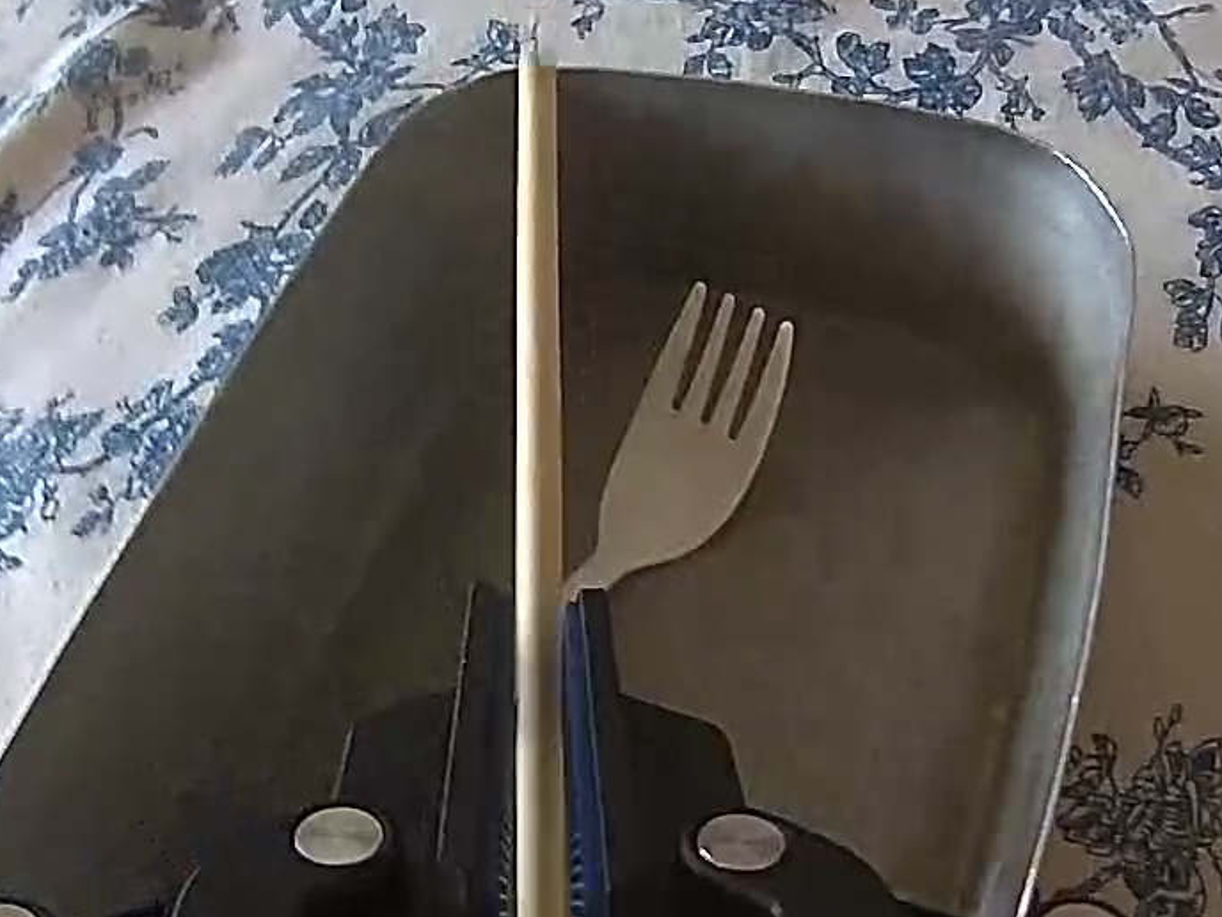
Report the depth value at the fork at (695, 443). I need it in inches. Maybe 7.4 in.
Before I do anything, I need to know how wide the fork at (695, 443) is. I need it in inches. That'd be about 0.9 in.
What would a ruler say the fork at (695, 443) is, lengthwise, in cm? About 5.2 cm, I think.
